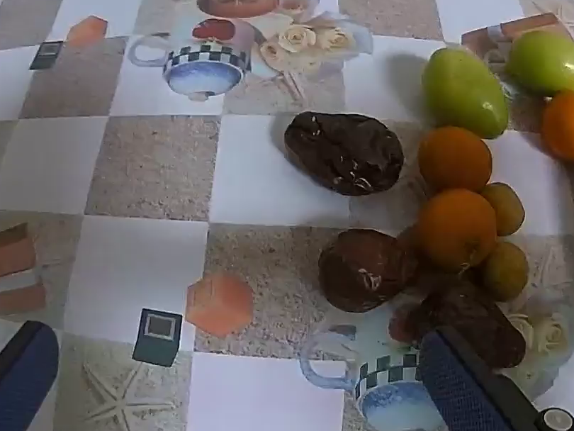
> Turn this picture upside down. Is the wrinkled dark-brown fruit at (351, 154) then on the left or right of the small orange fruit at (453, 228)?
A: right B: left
A
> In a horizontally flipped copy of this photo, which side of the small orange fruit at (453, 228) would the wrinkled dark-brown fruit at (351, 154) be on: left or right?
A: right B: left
A
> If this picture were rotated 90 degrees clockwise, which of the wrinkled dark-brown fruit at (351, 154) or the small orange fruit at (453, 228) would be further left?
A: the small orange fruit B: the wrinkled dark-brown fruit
A
